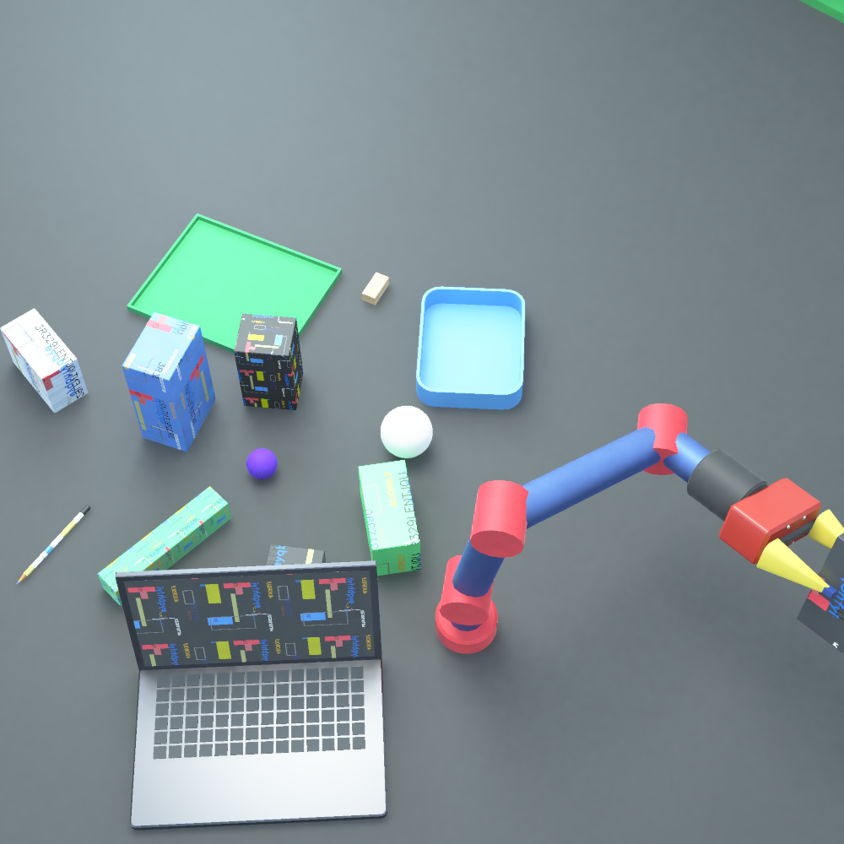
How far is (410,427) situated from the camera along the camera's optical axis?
6.760 ft

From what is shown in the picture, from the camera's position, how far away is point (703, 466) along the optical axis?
179.7 cm

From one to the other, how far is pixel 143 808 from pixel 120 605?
28.6cm

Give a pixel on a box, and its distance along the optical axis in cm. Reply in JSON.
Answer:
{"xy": [170, 381], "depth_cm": 198.2}

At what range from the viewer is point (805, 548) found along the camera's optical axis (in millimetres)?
2031

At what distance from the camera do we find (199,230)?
234.8cm

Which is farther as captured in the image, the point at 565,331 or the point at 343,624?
the point at 565,331

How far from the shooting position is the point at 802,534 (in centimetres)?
177.5

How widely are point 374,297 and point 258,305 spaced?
0.576ft

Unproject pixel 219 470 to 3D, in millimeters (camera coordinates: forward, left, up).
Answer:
(2106, 284, -68)

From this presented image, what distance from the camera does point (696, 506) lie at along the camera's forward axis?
2068mm

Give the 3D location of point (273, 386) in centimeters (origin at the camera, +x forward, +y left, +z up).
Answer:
(211.7, 20.9, 4.9)

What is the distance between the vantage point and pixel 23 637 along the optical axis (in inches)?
77.35

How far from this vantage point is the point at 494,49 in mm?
2575

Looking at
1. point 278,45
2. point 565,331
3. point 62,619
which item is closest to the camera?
point 62,619

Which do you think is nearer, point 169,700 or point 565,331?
point 169,700

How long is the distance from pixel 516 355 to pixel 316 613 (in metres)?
0.557

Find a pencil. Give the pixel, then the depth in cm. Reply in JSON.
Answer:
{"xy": [55, 543], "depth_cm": 203.5}

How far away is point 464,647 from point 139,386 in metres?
0.558
